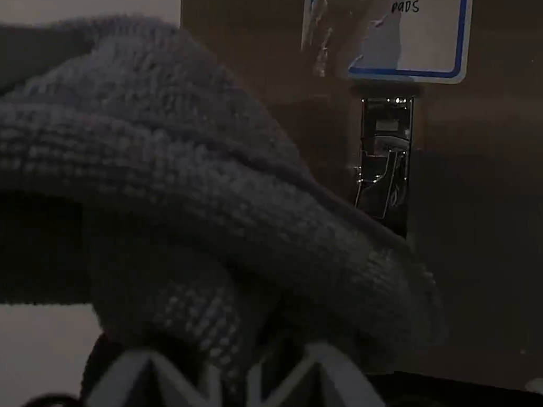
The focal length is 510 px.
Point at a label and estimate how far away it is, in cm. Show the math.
Pixel: (418, 34)
Edges: (374, 18), (469, 27)
Apparent size = sqrt((469 - 374)^2 + (27 - 18)^2) = 95 px
Physical size: about 4.7 cm
Depth = focal length * physical size / apparent size = 510 * 4.7 / 95 = 25.2 cm
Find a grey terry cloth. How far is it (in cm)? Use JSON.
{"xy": [128, 183], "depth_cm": 9.0}
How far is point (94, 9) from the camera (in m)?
0.397
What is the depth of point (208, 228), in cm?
9.7
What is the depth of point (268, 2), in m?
0.283
